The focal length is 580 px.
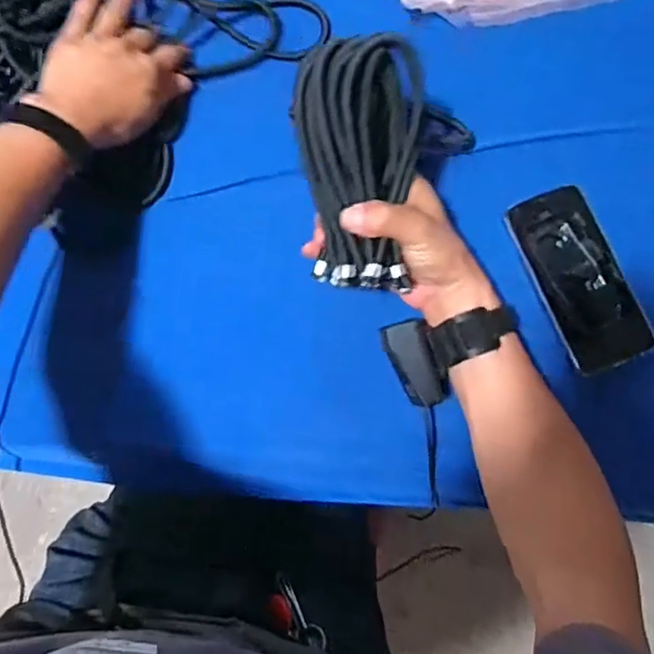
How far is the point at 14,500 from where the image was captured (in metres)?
1.080

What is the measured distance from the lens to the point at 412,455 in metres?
0.512

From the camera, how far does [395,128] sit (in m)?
0.425

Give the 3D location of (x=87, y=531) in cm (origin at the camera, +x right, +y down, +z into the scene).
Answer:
(-23.3, 20.0, 56.4)

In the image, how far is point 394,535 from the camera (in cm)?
108.9

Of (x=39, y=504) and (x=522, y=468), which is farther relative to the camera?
(x=39, y=504)

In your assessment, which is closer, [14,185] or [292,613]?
[14,185]

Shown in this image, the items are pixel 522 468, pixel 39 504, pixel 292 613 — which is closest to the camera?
pixel 522 468

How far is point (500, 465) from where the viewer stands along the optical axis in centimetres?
43.2

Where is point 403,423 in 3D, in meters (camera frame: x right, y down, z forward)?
(0.068, 0.087, 0.518)

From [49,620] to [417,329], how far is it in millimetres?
424

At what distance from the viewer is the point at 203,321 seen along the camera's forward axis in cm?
53.0

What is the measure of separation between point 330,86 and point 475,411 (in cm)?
26.0

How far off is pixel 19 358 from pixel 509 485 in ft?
1.395

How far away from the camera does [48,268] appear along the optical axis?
52.1cm

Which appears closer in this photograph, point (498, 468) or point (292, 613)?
point (498, 468)

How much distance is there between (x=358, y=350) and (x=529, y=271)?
0.548 feet

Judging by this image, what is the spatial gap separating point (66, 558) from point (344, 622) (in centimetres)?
27.3

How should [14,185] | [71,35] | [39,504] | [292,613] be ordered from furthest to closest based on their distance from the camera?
[39,504] > [292,613] > [71,35] > [14,185]

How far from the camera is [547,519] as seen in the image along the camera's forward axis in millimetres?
399

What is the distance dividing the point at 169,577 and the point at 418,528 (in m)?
0.657

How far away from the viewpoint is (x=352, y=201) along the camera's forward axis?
1.396 feet

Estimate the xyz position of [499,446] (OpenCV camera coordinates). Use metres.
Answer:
(0.128, 0.089, 0.431)
